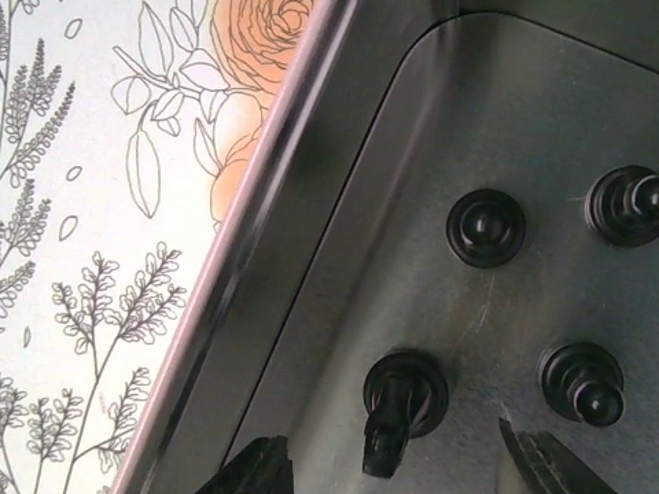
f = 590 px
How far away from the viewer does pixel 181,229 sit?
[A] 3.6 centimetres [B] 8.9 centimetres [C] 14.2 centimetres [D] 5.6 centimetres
[C] 14.2 centimetres
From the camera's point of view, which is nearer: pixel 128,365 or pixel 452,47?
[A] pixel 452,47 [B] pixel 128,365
[A] pixel 452,47
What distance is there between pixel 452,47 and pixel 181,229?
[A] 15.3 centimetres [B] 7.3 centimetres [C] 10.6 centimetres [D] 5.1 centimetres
[B] 7.3 centimetres
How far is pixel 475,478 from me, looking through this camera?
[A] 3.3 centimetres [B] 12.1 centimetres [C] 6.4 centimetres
[B] 12.1 centimetres
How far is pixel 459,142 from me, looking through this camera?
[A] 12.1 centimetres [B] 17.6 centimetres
[A] 12.1 centimetres
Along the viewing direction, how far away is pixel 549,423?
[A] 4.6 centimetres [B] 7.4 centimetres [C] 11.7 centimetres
[C] 11.7 centimetres
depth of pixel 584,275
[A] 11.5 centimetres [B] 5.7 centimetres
[A] 11.5 centimetres
